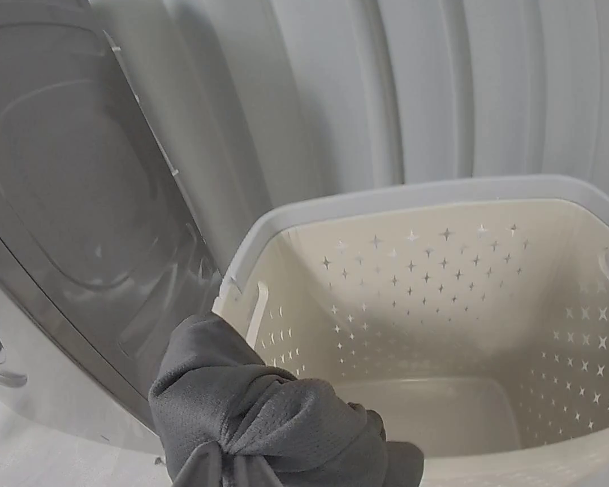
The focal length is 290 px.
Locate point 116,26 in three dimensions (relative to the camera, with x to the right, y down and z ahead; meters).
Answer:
(-0.337, -0.460, 0.446)

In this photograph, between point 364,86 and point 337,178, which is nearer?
point 364,86

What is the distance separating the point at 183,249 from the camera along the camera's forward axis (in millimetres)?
503

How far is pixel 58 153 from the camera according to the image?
25.5 centimetres

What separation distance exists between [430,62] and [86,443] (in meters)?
1.10

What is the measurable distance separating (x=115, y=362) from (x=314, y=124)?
61.4cm

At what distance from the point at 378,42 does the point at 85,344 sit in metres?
0.71

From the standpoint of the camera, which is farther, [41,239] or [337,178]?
[337,178]

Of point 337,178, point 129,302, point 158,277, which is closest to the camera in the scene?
point 129,302

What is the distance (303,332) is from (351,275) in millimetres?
97

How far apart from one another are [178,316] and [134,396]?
0.17 meters

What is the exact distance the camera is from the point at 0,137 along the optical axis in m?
0.18

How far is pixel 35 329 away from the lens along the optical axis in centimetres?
19.5

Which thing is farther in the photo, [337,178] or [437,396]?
[337,178]

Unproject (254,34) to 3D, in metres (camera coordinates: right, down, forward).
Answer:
(-0.075, -0.425, 0.535)

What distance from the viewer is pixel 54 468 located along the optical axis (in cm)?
36.8

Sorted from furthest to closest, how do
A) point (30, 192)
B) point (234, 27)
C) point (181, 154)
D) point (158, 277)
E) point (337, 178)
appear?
point (337, 178) → point (181, 154) → point (234, 27) → point (158, 277) → point (30, 192)

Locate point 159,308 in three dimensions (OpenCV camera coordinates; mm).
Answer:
(-216, 95, 395)

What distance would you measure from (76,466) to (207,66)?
917 mm

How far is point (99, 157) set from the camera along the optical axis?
1.063ft

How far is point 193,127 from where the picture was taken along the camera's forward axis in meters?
0.63

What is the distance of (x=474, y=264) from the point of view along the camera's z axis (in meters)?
0.34

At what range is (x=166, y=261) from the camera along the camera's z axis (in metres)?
0.44
